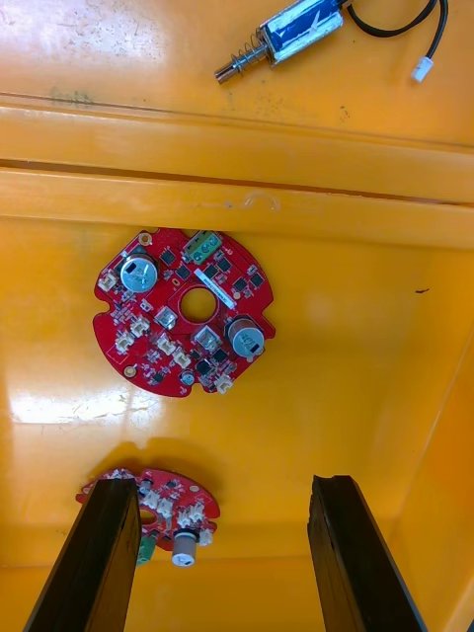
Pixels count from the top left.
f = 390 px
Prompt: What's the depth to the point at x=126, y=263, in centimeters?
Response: It's 17.3 cm away.

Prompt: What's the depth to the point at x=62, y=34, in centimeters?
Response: It's 15.5 cm away.

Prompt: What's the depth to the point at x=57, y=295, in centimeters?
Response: It's 19.9 cm away.

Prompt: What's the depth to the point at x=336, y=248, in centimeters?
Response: It's 20.3 cm away.

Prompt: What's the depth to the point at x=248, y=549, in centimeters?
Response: It's 29.8 cm away.

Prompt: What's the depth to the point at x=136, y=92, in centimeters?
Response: It's 16.6 cm away.

